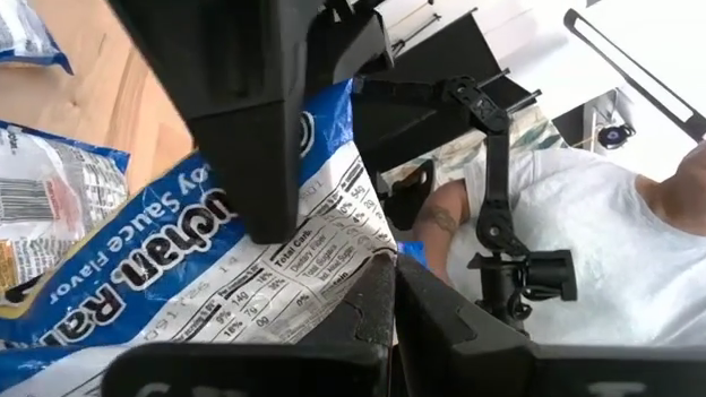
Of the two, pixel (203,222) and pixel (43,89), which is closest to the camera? pixel (203,222)
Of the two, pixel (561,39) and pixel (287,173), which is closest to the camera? pixel (287,173)
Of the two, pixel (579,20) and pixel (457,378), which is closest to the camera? pixel (457,378)
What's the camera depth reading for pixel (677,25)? 242.6cm
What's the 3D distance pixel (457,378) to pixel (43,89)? 37.2cm
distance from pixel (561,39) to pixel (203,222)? 336.8cm
